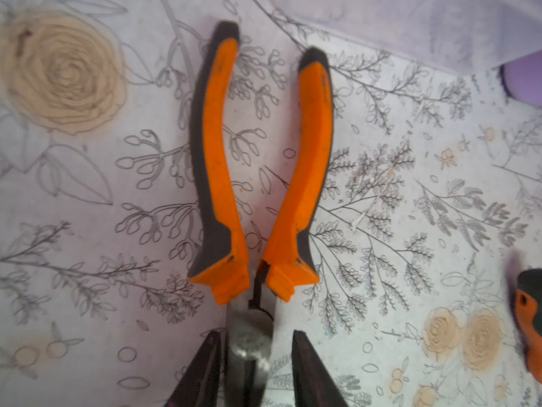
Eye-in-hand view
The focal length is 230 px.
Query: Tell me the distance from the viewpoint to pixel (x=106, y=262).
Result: Maybe 3.2 inches.
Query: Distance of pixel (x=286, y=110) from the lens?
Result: I'd say 4.3 inches.
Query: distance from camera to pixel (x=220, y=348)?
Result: The depth is 3.5 inches.
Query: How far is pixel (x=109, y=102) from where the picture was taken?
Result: Its depth is about 3.2 inches.
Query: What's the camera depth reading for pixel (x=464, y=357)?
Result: Maybe 6.0 inches.
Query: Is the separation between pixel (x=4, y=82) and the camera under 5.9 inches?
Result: Yes
